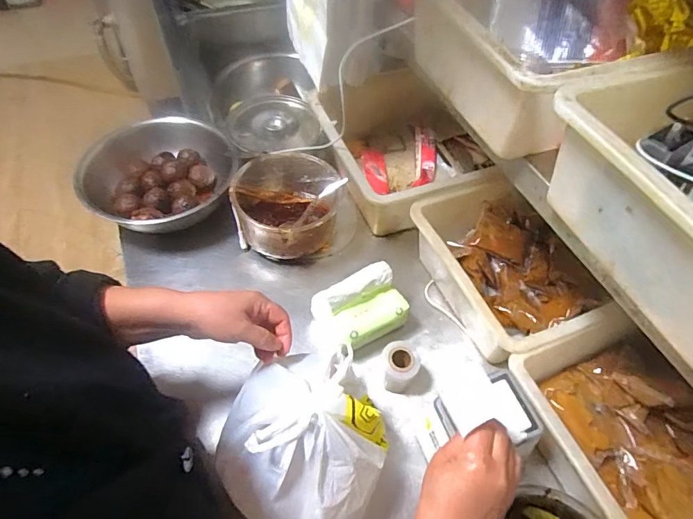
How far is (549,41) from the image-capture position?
0.545 m

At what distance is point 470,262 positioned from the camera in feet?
2.299

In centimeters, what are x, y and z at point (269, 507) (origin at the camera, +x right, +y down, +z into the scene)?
(-7.8, 25.1, 45.5)

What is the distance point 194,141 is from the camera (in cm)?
85.5

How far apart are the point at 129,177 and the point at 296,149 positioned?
1.032 feet

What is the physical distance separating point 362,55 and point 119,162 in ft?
1.575

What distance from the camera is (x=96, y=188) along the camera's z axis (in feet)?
2.679

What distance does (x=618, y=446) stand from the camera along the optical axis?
1.828ft

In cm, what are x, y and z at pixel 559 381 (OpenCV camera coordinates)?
(29.1, 16.8, 61.8)

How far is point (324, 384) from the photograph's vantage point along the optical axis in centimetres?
47.8

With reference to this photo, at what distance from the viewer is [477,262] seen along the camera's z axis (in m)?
0.702

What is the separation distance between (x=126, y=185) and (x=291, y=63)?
0.769 metres

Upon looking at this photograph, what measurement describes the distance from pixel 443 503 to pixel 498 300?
1.238 ft

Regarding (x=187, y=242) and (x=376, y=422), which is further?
(x=187, y=242)

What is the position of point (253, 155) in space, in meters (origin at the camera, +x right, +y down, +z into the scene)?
(-0.159, -0.178, 0.773)

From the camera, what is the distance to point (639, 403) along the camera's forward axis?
0.581m

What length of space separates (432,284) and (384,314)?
0.149 m

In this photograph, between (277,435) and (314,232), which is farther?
(314,232)

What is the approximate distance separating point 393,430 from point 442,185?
0.375m

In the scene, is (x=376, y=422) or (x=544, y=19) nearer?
(x=376, y=422)

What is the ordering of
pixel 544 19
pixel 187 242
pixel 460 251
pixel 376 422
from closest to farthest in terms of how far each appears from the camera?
pixel 376 422, pixel 544 19, pixel 460 251, pixel 187 242

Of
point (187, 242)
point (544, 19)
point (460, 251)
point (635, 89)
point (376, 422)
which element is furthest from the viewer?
point (187, 242)

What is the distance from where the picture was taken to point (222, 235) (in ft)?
2.533
